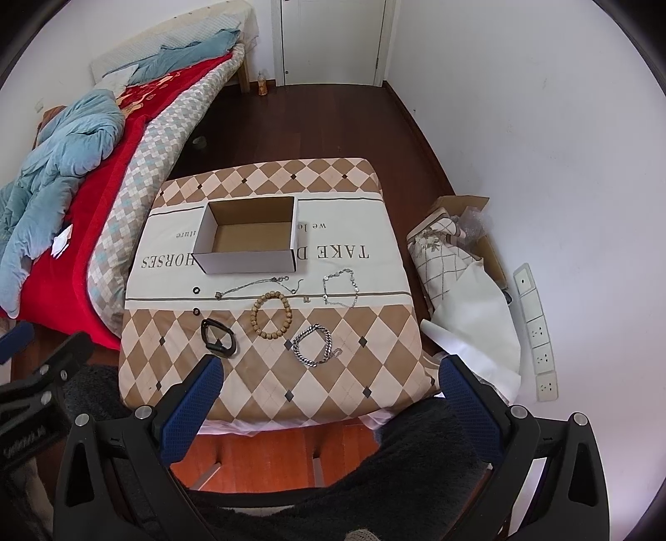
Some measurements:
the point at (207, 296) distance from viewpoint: 432 millimetres.
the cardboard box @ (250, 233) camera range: 492 millimetres.
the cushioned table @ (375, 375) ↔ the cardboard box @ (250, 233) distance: 354 millimetres.
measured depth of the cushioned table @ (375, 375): 388 millimetres.
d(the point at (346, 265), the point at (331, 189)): 198 millimetres.
